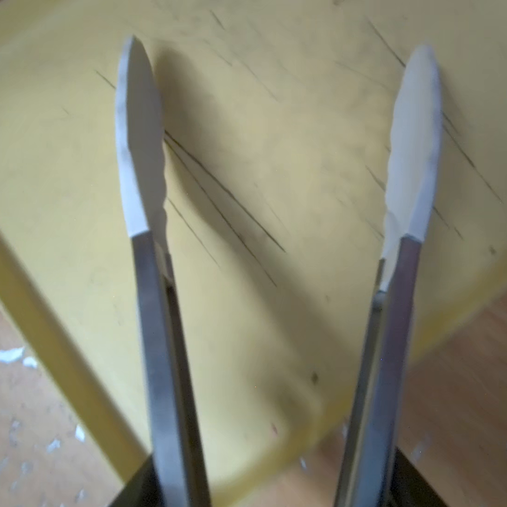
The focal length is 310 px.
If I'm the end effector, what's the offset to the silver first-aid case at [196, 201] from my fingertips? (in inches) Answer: This photo doesn't show any silver first-aid case.
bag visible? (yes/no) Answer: no
